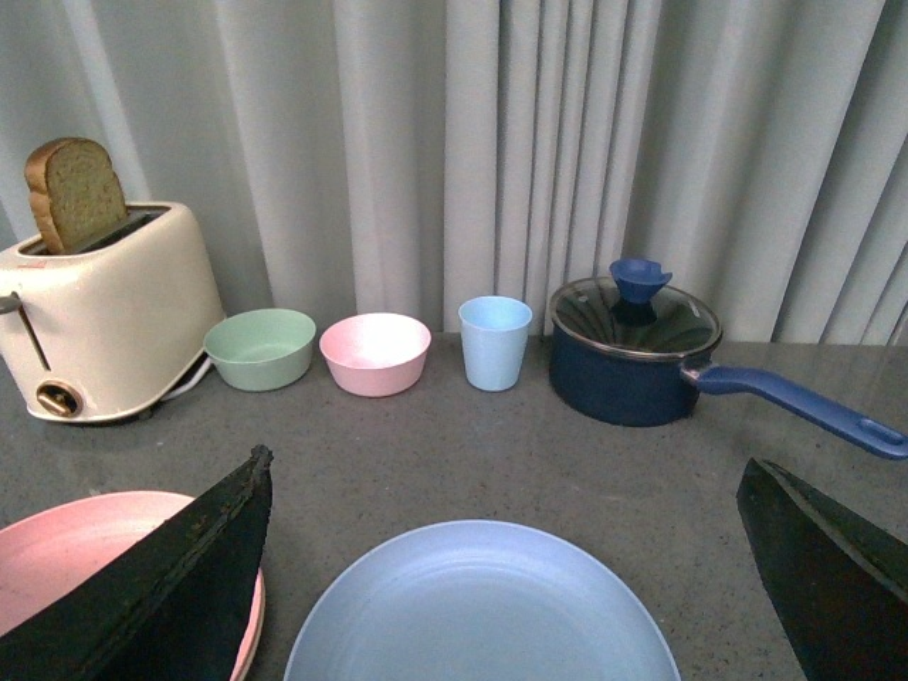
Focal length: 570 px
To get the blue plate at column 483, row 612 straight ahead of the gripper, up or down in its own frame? In the gripper frame, pointing straight at the blue plate at column 483, row 612 requires the gripper to move down.
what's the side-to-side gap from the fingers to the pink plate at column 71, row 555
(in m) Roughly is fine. Something like 0.28 meters to the left.
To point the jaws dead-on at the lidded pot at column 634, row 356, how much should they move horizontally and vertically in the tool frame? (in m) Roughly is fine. Move the gripper 0.15 meters to the right and 0.19 meters down.
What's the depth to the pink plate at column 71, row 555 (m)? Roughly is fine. It's roughly 0.40 meters from the lens.
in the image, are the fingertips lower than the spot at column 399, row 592 No.
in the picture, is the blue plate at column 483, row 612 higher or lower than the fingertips In the picture, the blue plate at column 483, row 612 appears lower than the fingertips.
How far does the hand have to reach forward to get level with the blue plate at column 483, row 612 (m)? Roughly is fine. Roughly 0.16 meters.
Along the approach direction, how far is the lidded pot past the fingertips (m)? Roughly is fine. 0.35 meters in the pointing direction.
